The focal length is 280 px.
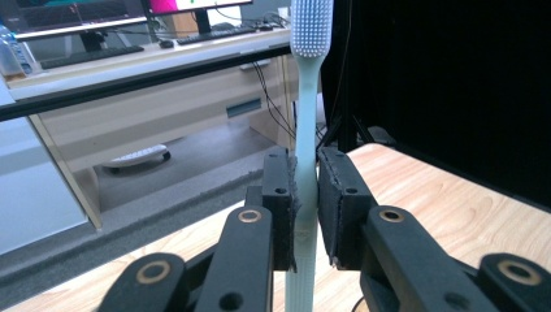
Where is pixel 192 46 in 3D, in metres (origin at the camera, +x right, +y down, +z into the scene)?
(-0.401, -0.533, 1.362)

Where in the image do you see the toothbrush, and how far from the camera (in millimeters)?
(306,117), 97 millimeters

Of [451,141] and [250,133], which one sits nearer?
[451,141]

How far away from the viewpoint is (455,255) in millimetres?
339

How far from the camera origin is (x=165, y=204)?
4.913 ft

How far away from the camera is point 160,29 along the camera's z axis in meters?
1.609

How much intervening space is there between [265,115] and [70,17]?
1163 millimetres

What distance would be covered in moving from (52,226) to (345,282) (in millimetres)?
1482

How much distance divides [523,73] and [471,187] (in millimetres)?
799

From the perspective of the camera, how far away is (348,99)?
1500 millimetres

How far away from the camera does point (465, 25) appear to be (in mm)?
1041

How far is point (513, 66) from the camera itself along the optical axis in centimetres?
96.1

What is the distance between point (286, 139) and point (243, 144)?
13.71 inches

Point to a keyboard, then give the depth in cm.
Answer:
[91, 55], 136.6 cm

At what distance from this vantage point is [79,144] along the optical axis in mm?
1244

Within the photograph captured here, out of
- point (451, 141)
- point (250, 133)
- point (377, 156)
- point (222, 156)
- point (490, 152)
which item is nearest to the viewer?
point (377, 156)

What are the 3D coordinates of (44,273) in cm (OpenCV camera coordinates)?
(-97.5, 49.6, 118.2)

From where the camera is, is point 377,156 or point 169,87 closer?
point 377,156

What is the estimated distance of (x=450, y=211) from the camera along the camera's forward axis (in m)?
0.404
